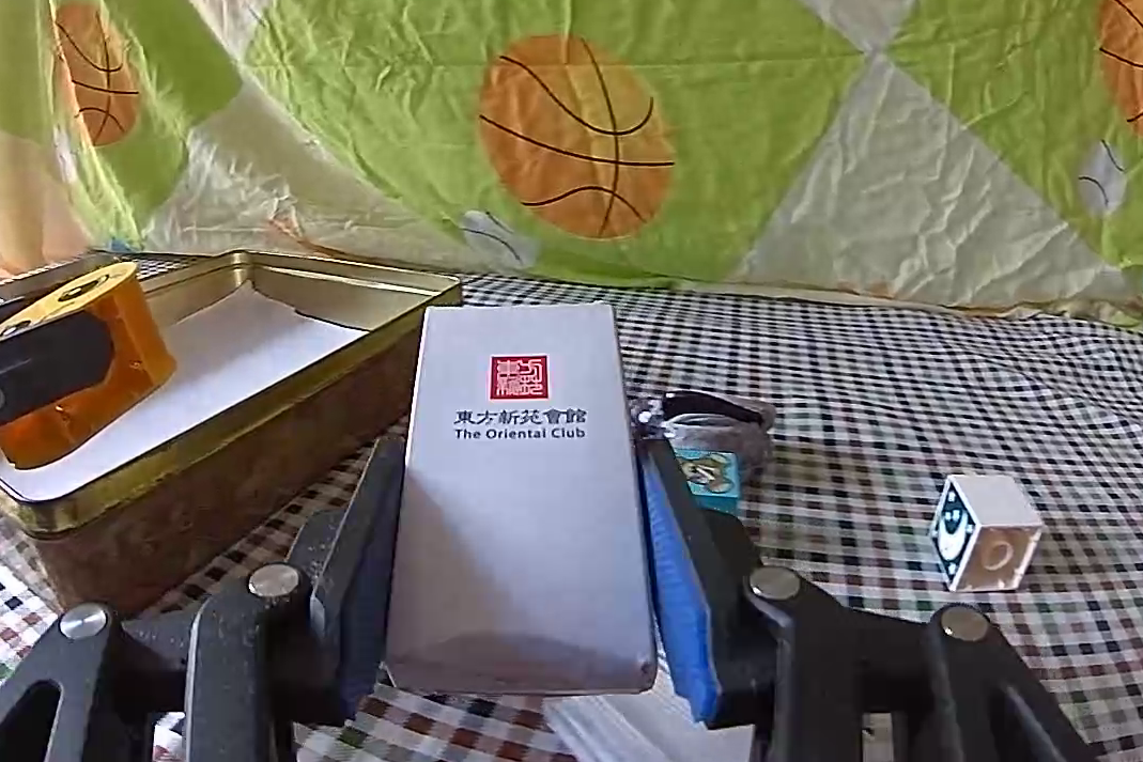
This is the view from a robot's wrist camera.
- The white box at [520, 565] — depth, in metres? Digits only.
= 0.095
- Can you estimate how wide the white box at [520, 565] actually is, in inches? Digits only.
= 1.5
